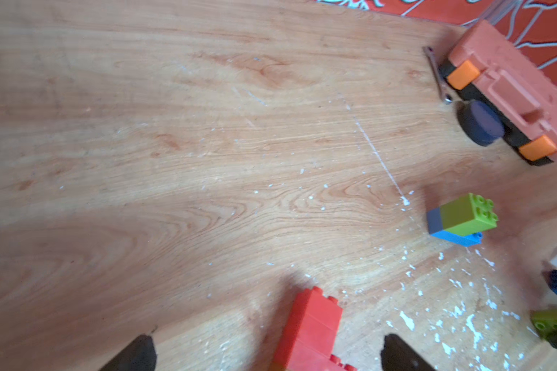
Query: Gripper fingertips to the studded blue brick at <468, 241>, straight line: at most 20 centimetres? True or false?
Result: false
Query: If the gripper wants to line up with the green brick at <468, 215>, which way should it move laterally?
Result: right
